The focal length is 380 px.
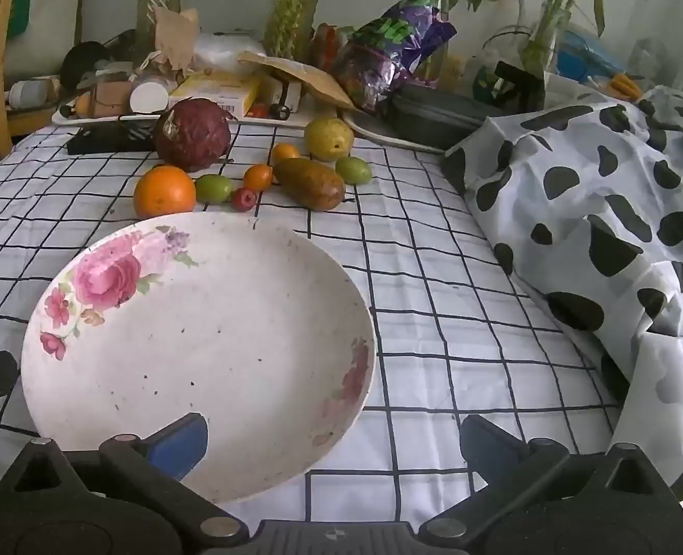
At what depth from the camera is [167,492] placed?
59mm

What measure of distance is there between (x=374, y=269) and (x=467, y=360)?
0.331ft

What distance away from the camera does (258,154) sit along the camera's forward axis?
415mm

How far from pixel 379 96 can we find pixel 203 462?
50.0cm

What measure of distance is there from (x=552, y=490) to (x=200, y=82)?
59.0 cm

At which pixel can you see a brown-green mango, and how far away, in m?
(310, 184), 0.330 m

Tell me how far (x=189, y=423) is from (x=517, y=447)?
3.84 inches

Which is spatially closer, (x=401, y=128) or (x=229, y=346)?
(x=229, y=346)

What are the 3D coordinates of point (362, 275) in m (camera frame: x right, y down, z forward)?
(0.016, -0.002, 0.295)

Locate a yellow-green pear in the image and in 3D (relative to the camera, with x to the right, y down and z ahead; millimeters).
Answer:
[328,138], at (-13, -150, 397)

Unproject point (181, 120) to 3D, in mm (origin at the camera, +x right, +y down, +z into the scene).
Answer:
(-148, -152, 323)

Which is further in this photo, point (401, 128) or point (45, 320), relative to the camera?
point (401, 128)

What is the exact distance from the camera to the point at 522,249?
0.35 m

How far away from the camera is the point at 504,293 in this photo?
320 millimetres

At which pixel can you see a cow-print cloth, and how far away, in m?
[623,223], 0.329 m

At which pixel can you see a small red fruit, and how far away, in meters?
(243, 199), 0.321 meters

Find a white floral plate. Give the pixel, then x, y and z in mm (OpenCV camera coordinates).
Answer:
[205, 336], at (-82, 34, 220)

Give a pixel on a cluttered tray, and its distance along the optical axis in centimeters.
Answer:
(271,122), 45.8 centimeters

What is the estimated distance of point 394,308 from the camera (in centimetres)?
27.4

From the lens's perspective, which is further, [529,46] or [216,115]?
[529,46]

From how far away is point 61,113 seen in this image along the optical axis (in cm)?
43.3

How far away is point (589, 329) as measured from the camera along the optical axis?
271mm

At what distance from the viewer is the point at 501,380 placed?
24.5 cm
